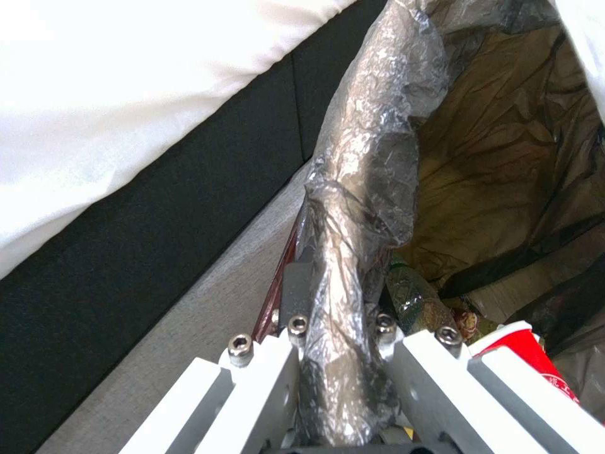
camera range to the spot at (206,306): 39.9 cm
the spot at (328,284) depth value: 10.2 cm
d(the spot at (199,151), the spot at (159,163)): 4.4 cm
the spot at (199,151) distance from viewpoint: 32.0 cm
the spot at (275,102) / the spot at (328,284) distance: 31.6 cm
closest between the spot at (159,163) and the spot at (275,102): The spot at (159,163)
